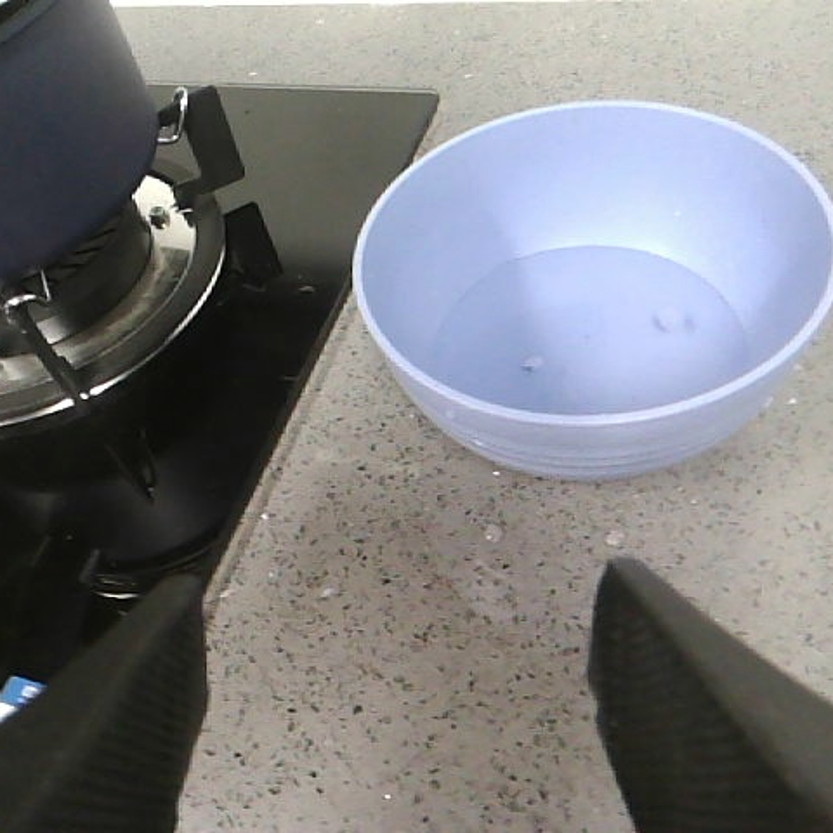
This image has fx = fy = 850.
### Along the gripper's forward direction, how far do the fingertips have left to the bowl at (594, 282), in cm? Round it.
23 centimeters forward.

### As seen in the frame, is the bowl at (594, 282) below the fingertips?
No.

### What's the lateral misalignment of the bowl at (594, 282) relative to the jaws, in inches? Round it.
Just about 3 inches to the right.

